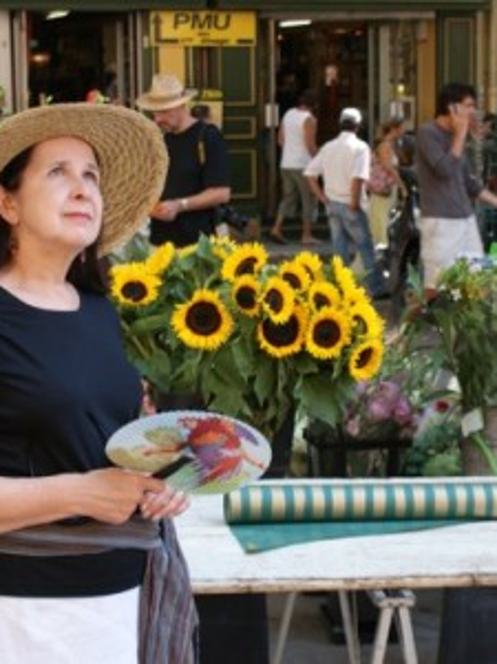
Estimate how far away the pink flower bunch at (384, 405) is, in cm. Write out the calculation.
Opposite edges: (345, 417), (417, 417)
Actual span ~ 21.9 cm
Span in pixels = 417 - 345 = 72 px
Focal length ~ 1690 px
Depth = focal length * actual span / span in pixels = 1690 * 21.9 / 72 = 514.0 cm
